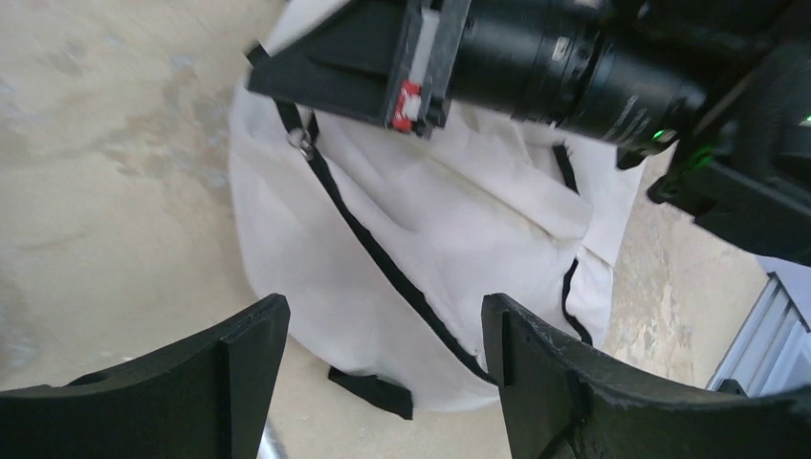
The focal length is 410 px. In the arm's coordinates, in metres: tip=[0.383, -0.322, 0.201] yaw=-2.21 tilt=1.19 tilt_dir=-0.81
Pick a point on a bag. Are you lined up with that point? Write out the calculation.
Bag: pixel (406, 225)
Spot straight below the gripper: (306, 336)
Gap right in the picture ≈ 0.061 m
Gap up in the picture ≈ 0.081 m
Picture right, in the arm's axes = (cos(yaw), sin(yaw)) = (cos(-2.21), sin(-2.21)) = (-0.597, -0.803)
Picture up, in the arm's axes = (-sin(yaw), cos(yaw)) = (0.803, -0.597)
Move = gap right * picture right + gap up * picture up = 0.061 * (-0.597, -0.803) + 0.081 * (0.803, -0.597) = (0.029, -0.097) m
Goal = tip + move = (0.383, -0.322) + (0.029, -0.097) = (0.412, -0.419) m
Length of the move = sqrt(0.029^2 + (-0.097)^2) = 0.101 m
Lined up (within 0.02 m)? 0.101 >= 0.02, so no
